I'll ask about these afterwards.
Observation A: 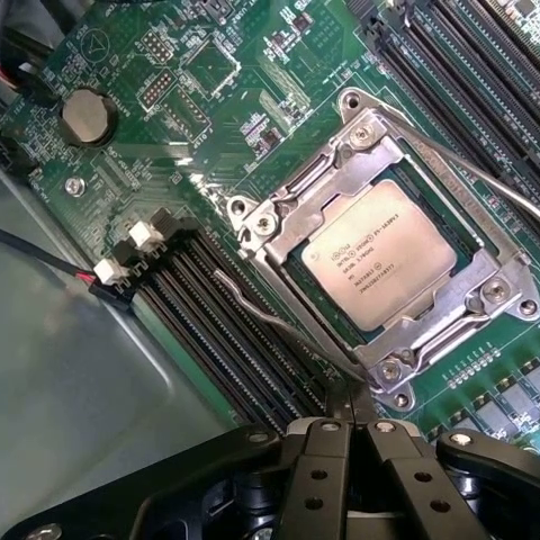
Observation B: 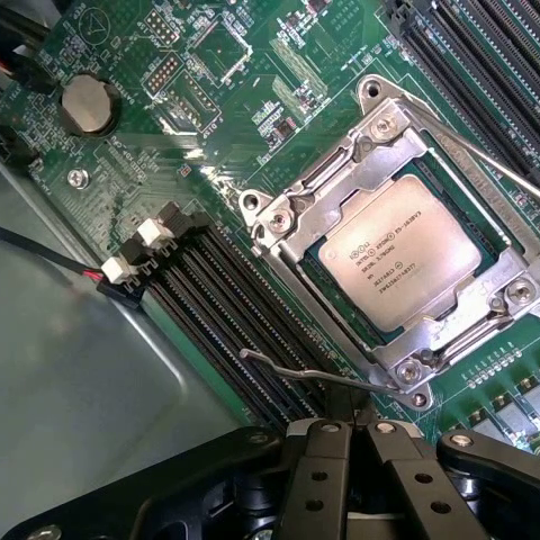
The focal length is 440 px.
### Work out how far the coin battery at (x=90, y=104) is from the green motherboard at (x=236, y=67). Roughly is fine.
55mm

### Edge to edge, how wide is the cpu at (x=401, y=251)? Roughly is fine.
42mm

